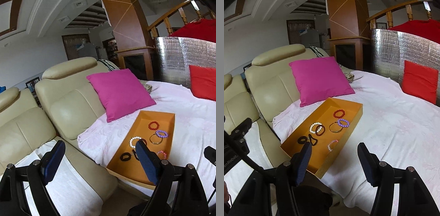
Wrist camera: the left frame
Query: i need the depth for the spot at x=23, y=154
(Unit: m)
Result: 0.411 metres.
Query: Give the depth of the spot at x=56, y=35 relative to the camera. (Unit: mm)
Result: 3208 millimetres.
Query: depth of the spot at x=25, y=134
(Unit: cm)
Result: 47.0 centimetres.
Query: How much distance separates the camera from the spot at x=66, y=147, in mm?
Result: 528 millimetres.
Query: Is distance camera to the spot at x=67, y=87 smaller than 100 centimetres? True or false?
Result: True.
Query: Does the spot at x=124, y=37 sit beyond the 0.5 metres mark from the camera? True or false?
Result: True.
